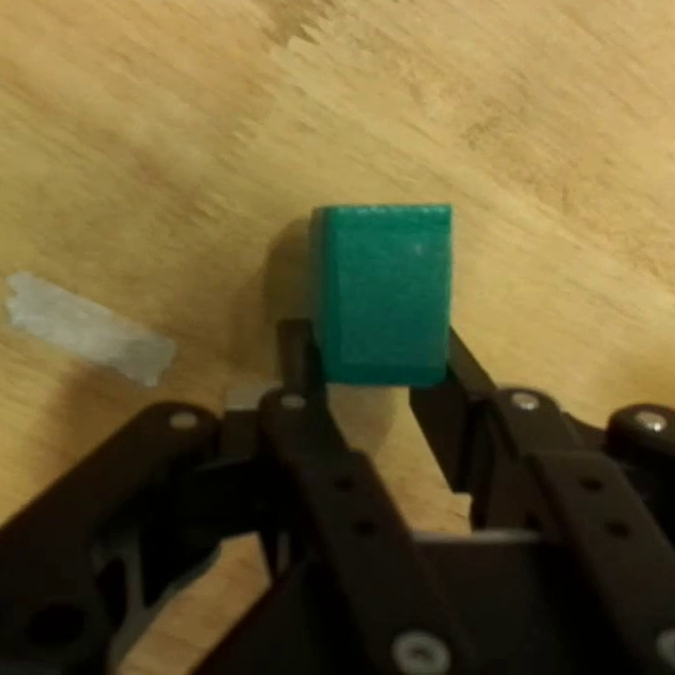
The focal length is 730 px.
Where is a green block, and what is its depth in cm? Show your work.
Location: (380, 244)
Edge pixels: (381, 206), (381, 384)
Size in pixels = 384 − 206 = 178 px
True size ≈ 3.4 cm
Distance from the camera = focal length × true size ÷ size in pixels = 730 × 3.4 ÷ 178 = 13.9 cm
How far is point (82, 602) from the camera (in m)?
0.08
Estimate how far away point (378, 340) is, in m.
0.14
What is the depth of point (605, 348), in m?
0.19
